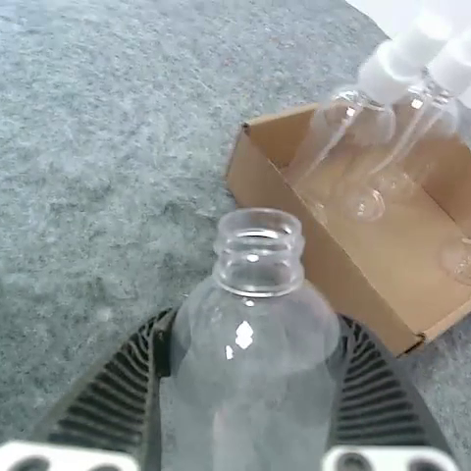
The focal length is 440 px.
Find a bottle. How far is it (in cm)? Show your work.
Location: (256, 334)
Endpoints: (172, 339), (339, 339)
Apparent size = 339 - 172 = 167 px
Physical size ≈ 4.3 cm
Depth = focal length · physical size / apparent size = 440 · 4.3 / 167 = 11.3 cm
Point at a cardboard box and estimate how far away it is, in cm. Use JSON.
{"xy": [379, 274], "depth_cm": 28.9}
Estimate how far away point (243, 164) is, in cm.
26.7
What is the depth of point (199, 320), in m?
0.111
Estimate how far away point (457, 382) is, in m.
0.261
